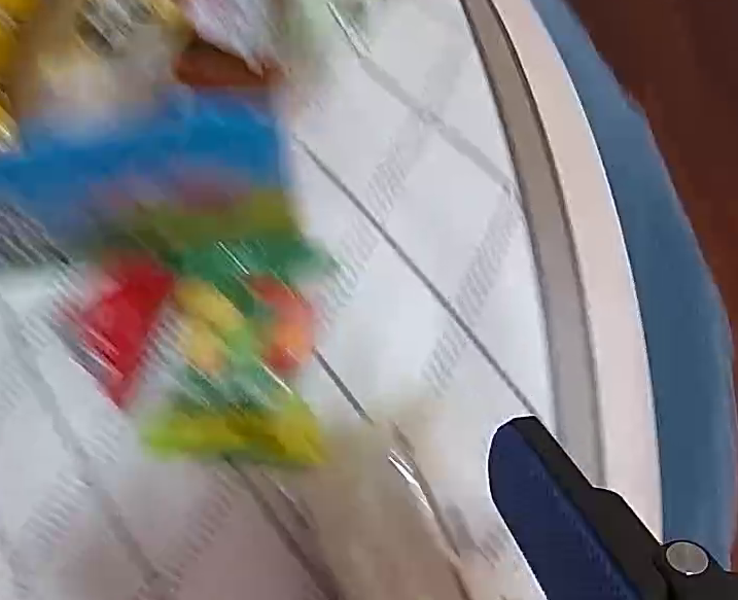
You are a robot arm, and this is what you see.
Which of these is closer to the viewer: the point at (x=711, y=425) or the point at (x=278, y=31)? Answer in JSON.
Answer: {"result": "point at (x=711, y=425)"}
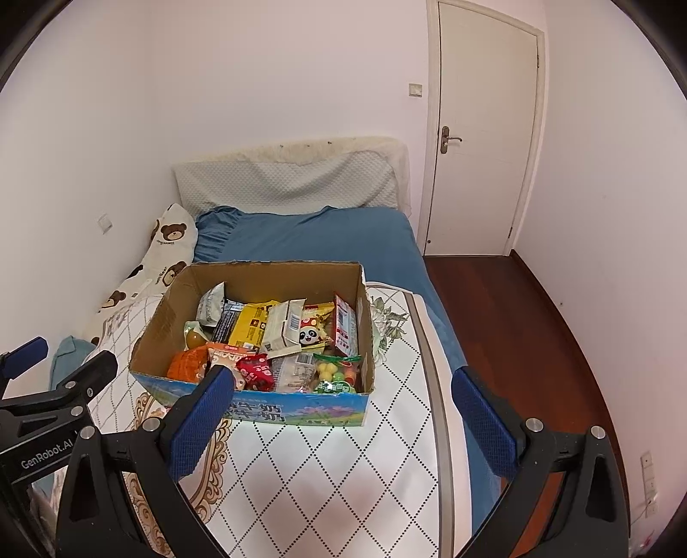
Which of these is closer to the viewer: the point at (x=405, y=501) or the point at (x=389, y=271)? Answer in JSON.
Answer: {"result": "point at (x=405, y=501)"}
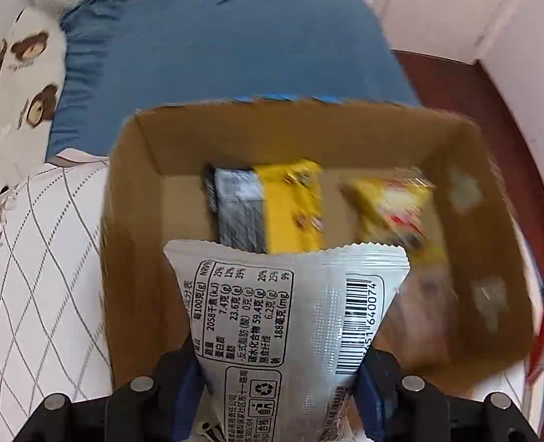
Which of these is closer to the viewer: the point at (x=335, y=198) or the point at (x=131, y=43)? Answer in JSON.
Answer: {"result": "point at (x=335, y=198)"}
